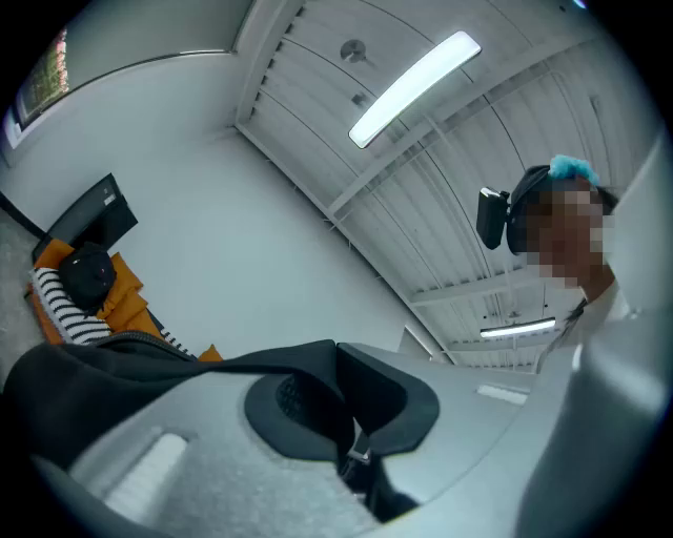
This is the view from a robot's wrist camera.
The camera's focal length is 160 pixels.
### I need to know which of the spot at pixel x=319, y=208 and the spot at pixel x=426, y=176 is farther from the camera.
The spot at pixel x=319, y=208

### Going by depth from the camera, is the spot at pixel x=385, y=161 the nearer one relative to the spot at pixel x=331, y=176? Answer yes or no.
Yes

### Compute the depth of the spot at pixel x=443, y=220 in camera coordinates.
Roughly 1.66m

### In this image, which is closer: the spot at pixel x=462, y=183 or the spot at pixel x=402, y=332?
The spot at pixel x=462, y=183

### How far would I have to move to get from the spot at pixel x=426, y=176 to the spot at pixel x=443, y=220 in a straight line?
Roughly 0.57m

